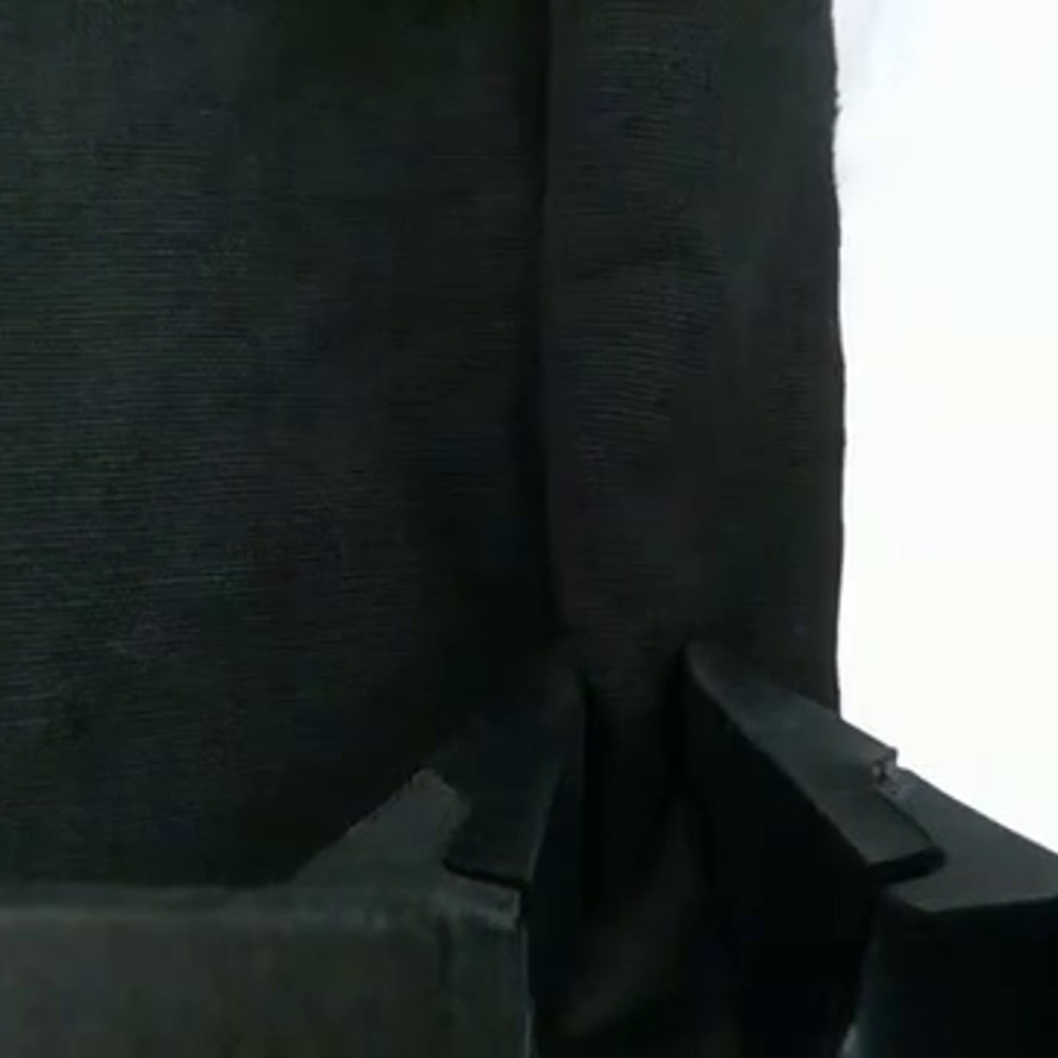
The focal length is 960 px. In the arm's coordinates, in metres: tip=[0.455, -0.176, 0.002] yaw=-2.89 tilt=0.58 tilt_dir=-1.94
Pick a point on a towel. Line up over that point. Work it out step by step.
Towel: pixel (618, 662)
Where the gripper would land: (625, 704)
Gap right in the picture ≈ -0.005 m
Gap up in the picture ≈ 0.005 m
Picture right, in the arm's axes = (cos(yaw), sin(yaw)) = (cos(-2.89), sin(-2.89)) = (-0.969, -0.249)
Picture up, in the arm's axes = (-sin(yaw), cos(yaw)) = (0.249, -0.969)
Move = gap right * picture right + gap up * picture up = -0.005 * (-0.969, -0.249) + 0.005 * (0.249, -0.969) = (0.006, -0.004) m
Target = tip + move = (0.455, -0.176) + (0.006, -0.004) = (0.461, -0.180) m
Distance to move = sqrt(0.006^2 + (-0.004)^2) = 0.007 m
Already lined up (within 0.02 m)? 0.007 < 0.02, so yes
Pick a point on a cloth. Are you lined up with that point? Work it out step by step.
Cloth: pixel (624, 736)
Where the gripper would land: (625, 704)
Gap right in the picture ≈ -0.005 m
Gap up in the picture ≈ -0.002 m
Picture right, in the arm's axes = (cos(yaw), sin(yaw)) = (cos(-2.89), sin(-2.89)) = (-0.969, -0.249)
Picture up, in the arm's axes = (-sin(yaw), cos(yaw)) = (0.249, -0.969)
Move = gap right * picture right + gap up * picture up = -0.005 * (-0.969, -0.249) + (-0.002) * (0.249, -0.969) = (0.004, 0.003) m
Target = tip + move = (0.455, -0.176) + (0.004, 0.003) = (0.459, -0.173) m
Distance to move = sqrt(0.004^2 + 0.003^2) = 0.005 m
Lined up (within 0.02 m)? 0.005 < 0.02, so yes
